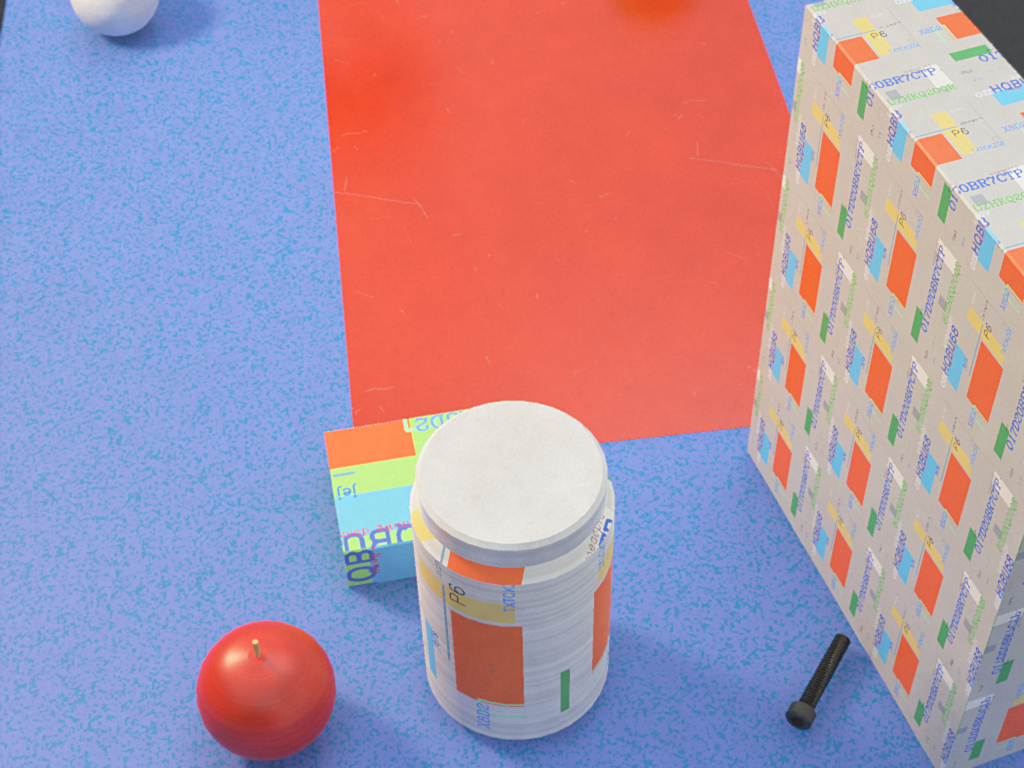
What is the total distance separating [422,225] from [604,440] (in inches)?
7.53

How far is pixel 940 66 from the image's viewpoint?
0.638m

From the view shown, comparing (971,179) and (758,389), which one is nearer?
(971,179)

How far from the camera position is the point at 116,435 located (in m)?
0.883

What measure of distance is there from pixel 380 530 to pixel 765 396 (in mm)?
195

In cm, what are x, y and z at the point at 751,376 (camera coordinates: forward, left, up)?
(90.2, -12.7, 0.4)

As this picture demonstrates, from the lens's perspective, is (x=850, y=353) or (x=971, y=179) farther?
(x=850, y=353)

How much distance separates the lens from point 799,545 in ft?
2.717

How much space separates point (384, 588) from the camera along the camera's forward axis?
2.676 ft

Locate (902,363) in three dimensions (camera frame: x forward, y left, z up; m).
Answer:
(0.669, -0.153, 0.008)

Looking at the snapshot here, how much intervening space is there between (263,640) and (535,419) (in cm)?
15.4

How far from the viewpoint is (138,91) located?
1.074 m

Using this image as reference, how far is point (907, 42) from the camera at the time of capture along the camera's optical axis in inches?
25.51

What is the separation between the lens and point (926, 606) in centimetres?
70.9

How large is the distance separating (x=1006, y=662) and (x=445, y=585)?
0.226 metres

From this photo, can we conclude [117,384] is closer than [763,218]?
Yes

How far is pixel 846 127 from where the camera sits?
2.166 feet
